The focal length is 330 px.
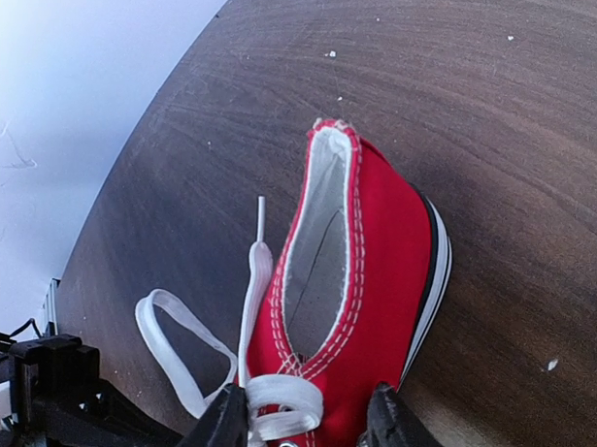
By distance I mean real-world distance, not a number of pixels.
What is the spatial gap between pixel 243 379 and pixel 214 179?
0.197 m

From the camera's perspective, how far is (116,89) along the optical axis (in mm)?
476

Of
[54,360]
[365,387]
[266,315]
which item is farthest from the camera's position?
[54,360]

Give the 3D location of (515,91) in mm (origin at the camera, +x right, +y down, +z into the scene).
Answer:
(116, -70, 140)

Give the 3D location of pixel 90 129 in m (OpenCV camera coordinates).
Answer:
(-0.363, -0.164, 0.481)

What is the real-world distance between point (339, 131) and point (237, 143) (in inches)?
7.42

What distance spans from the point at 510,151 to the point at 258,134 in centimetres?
18.7

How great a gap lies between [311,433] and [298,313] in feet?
0.138

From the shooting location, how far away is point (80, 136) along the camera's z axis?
1.559ft

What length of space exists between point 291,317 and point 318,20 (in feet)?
0.916

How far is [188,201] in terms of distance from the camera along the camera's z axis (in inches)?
11.39

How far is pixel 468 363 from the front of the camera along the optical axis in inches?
4.59

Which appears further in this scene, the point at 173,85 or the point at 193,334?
the point at 173,85

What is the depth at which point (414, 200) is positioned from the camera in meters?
0.115

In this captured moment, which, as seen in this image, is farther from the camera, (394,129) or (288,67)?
(288,67)

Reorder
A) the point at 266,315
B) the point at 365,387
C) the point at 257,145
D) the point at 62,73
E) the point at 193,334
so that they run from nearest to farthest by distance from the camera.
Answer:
the point at 365,387 < the point at 266,315 < the point at 193,334 < the point at 257,145 < the point at 62,73

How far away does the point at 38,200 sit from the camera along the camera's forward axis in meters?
0.475

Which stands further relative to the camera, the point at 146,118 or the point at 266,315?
the point at 146,118

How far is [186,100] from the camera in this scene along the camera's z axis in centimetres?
38.5

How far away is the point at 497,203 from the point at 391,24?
16.6cm

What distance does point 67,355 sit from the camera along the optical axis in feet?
0.503

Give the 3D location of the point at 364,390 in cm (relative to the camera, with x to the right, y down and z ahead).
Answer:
(2.1, 5.4, 9.5)

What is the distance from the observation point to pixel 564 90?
0.399 feet
